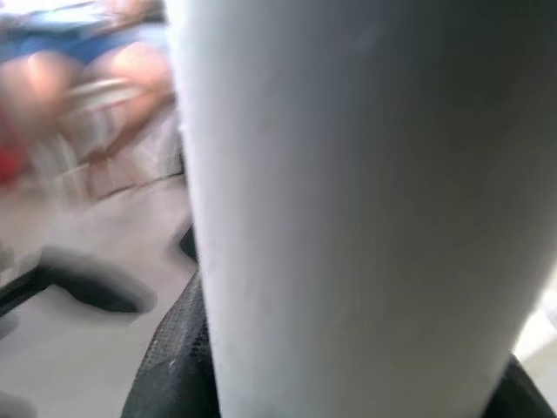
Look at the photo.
Prompt: What's the z-distance of the spot at pixel (240, 111) from the camera?
Response: 4.8 centimetres

Prompt: Give me the depth of the spot at pixel (433, 124).
Response: 4.1 centimetres

Prompt: is the leg seen at (349, 210) further away than 8 centimetres from cam
Response: No

Prompt: Judging from the image, how far is the leg seen at (349, 210) from the spot at pixel (512, 255)?
Response: 2.6 centimetres

